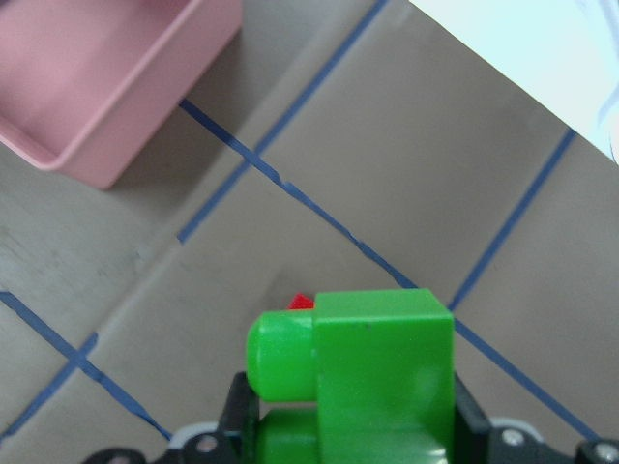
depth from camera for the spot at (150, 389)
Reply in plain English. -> About 401 millimetres from the camera.
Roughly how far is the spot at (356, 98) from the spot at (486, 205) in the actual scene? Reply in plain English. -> Approximately 171 millimetres.
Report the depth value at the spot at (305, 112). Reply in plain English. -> The spot at (305, 112) sits about 457 millimetres away.
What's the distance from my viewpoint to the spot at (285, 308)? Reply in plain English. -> 420 millimetres, roughly.
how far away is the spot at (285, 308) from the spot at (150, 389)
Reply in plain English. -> Straight line: 139 millimetres.
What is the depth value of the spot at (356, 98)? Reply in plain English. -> Estimated at 463 millimetres.
